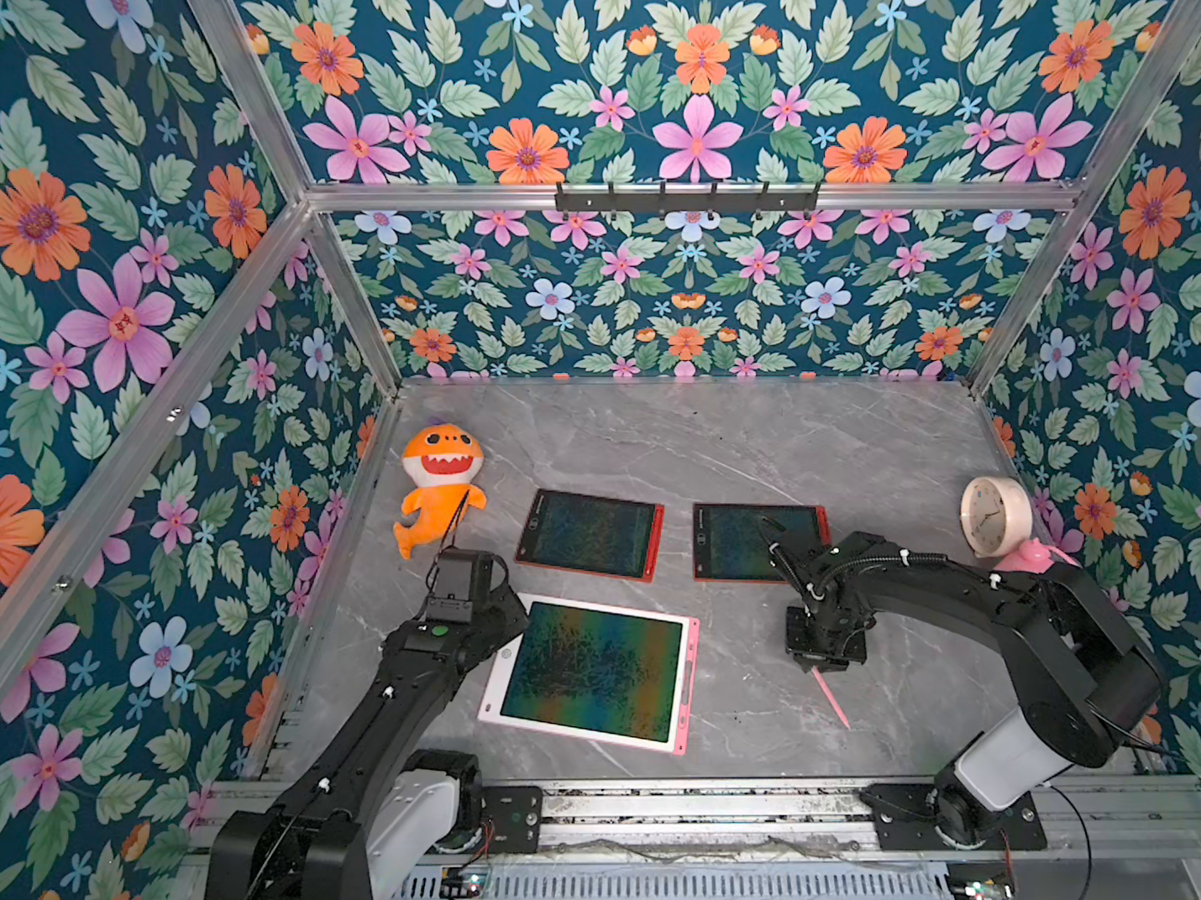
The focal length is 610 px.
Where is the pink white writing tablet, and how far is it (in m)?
(622, 674), 0.866 m
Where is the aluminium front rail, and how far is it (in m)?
(580, 818), 0.767 m
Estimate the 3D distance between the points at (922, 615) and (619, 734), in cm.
44.6
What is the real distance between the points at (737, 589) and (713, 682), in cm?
14.6
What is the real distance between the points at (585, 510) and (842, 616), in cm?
47.0
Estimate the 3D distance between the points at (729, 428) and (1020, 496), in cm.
48.3
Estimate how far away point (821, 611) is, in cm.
73.8
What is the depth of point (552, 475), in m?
1.090
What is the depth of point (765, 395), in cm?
121.0
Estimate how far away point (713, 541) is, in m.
0.996
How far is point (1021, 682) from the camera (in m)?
0.477
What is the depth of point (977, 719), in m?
0.833
